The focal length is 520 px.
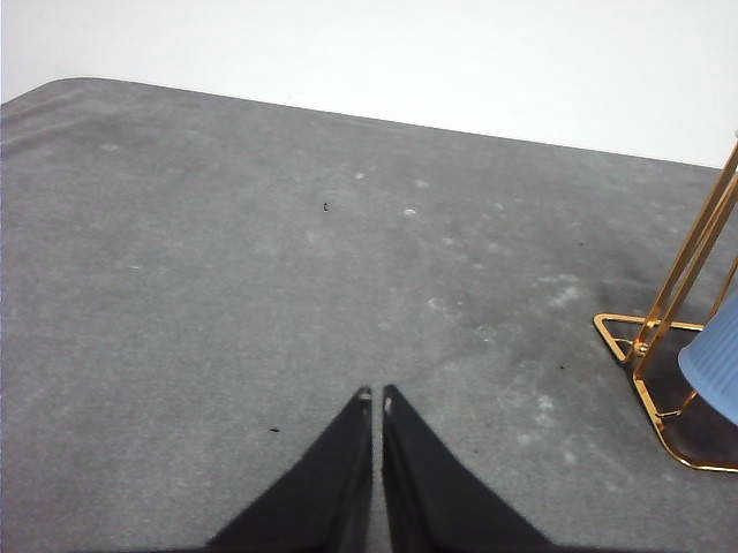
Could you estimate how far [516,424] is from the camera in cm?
28.3

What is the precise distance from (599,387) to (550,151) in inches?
18.13

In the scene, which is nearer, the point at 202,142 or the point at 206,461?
the point at 206,461

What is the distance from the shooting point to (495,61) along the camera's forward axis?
665 millimetres

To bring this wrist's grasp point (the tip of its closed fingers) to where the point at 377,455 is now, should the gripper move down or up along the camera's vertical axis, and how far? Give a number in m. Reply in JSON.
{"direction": "down", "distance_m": 0.056}

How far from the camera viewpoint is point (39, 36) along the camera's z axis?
65.5cm

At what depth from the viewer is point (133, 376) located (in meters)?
0.274

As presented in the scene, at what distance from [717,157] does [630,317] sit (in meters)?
0.511

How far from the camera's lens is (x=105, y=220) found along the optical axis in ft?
1.300

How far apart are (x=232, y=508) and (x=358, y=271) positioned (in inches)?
7.88

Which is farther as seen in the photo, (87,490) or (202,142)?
(202,142)

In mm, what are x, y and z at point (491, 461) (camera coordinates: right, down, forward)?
(57, 92, 260)

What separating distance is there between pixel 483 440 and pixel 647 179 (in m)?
0.527

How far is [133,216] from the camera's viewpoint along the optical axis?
408 mm

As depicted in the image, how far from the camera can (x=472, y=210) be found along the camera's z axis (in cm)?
50.6

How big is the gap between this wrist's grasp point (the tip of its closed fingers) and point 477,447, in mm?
162

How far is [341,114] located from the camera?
707mm

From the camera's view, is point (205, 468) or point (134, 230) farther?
point (134, 230)

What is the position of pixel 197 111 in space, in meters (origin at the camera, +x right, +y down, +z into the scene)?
(-0.216, -0.200, 0.633)

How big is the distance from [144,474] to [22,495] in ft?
0.152

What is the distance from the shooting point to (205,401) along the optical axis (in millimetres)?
266

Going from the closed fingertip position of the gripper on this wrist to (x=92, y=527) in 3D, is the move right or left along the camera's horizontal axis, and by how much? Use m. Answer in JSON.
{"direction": "left", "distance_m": 0.113}

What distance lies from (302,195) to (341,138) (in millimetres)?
174

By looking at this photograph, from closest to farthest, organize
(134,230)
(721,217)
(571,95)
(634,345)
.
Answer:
1. (721,217)
2. (634,345)
3. (134,230)
4. (571,95)

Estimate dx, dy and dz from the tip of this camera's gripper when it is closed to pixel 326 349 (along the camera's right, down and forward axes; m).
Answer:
(-0.031, 0.014, 0.187)

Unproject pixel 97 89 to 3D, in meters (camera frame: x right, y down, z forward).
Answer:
(-0.344, -0.231, 0.647)

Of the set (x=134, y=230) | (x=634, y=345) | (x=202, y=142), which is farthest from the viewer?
(x=202, y=142)
